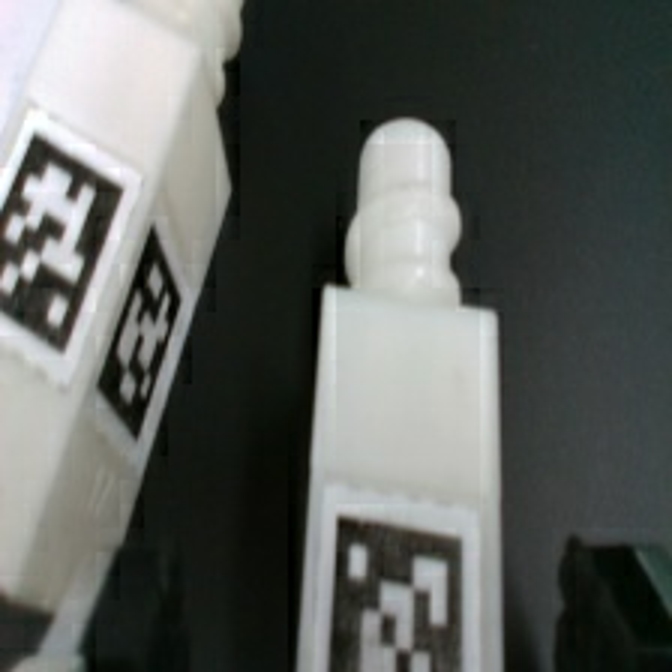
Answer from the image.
Judging from the image, how far is the white leg located at [406, 421] from point [439, 319] (centimeters)? Leave out the unit.
Answer:
1.2
How far is point [475, 463] from where the picture was taken (centimeters)? Leave out the unit.
Answer:
7.6
